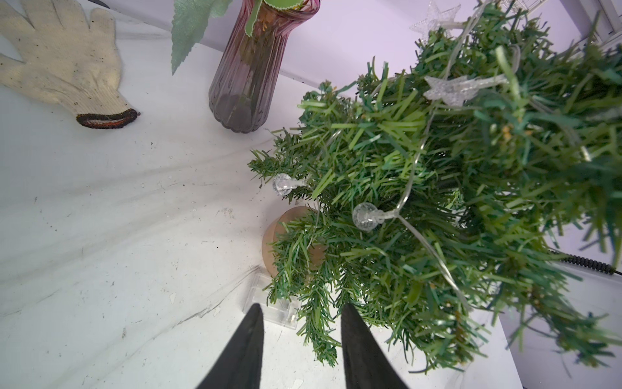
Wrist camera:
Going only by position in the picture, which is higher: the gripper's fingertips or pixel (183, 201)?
Pixel (183, 201) is higher in the picture.
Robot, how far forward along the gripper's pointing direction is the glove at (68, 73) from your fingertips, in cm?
26.1 cm along the approach axis.
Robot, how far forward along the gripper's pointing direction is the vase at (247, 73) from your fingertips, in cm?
27.0 cm along the approach axis.
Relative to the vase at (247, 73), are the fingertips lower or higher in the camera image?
In the camera image, the fingertips appear lower than the vase at (247, 73).
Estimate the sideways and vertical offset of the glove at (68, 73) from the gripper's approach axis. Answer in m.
Go 0.315 m to the left and 0.088 m up.
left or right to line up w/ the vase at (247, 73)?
Confirmed: left.
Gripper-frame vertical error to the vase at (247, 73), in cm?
The up/down offset of the vase at (247, 73) from the tool axis, in the end effector's frame, is 8.7 cm up.
